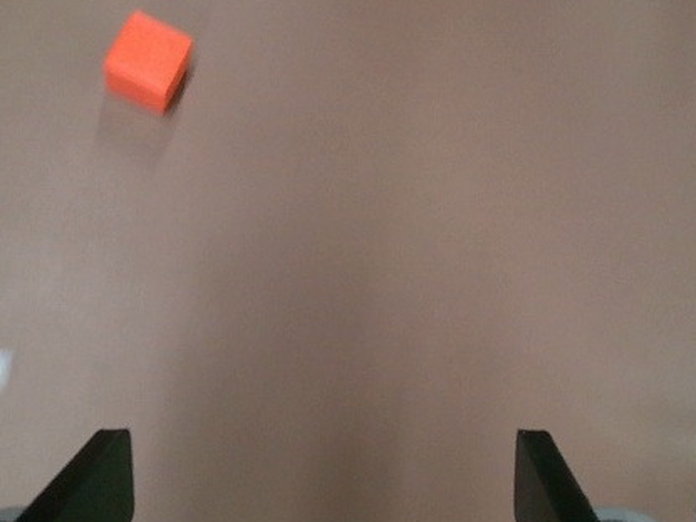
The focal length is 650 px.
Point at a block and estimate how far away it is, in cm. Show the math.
Position in the image: (148, 57)
Edges: (129, 98), (166, 24)
Apparent size = √((166 - 129)² + (98 - 24)²) = 83 px
Actual size ≈ 6.4 cm
Depth = focal length · actual size / apparent size = 650 · 6.4 / 83 = 50.1 cm
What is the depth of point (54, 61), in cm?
50.8
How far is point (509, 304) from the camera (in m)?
0.603
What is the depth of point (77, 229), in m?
0.489
